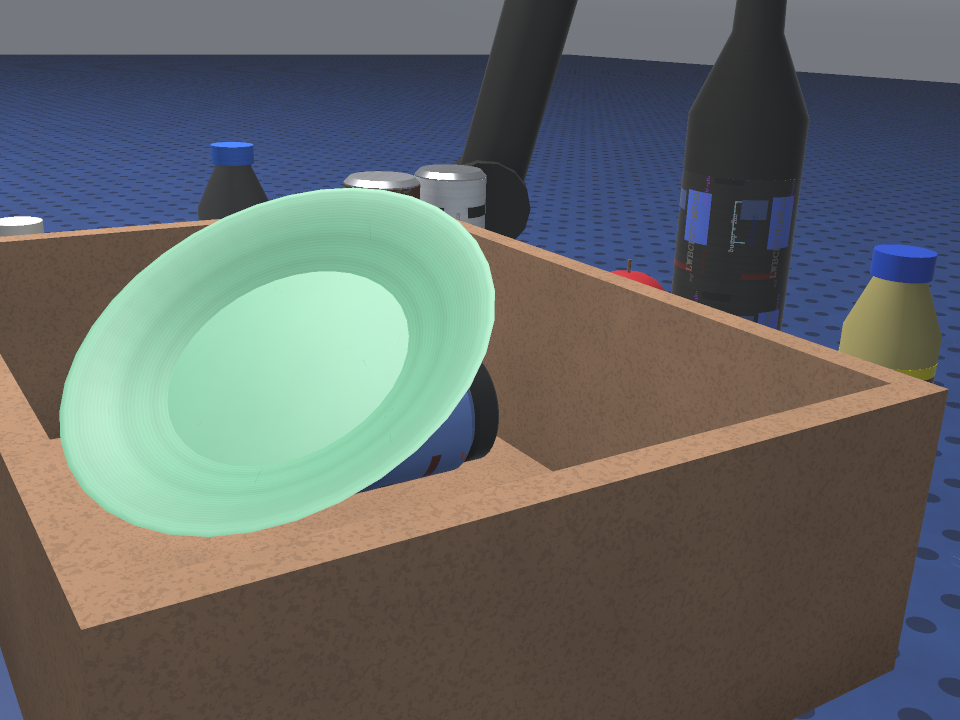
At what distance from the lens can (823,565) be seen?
1.162 feet

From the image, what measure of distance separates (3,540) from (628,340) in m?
0.29

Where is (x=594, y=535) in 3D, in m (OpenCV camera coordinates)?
(0.032, 0.050, 0.286)

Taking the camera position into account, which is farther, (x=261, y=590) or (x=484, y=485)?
(x=484, y=485)

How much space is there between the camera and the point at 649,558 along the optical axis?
0.30m

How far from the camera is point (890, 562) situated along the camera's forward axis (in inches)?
14.90

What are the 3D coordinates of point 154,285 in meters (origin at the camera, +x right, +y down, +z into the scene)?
(-0.171, -0.039, 0.531)

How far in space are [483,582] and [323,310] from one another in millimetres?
266

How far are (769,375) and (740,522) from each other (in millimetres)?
113

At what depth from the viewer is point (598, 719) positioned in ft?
1.02

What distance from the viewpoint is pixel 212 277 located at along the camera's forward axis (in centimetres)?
53.5

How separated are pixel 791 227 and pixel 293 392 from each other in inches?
13.92

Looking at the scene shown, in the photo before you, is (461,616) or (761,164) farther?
(761,164)

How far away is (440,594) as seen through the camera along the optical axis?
260mm

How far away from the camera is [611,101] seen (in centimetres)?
305.8

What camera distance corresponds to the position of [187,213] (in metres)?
1.23

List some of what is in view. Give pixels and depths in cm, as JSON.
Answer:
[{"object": "plate", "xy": [277, 362], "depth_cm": 49.0}]

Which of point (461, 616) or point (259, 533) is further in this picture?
point (259, 533)
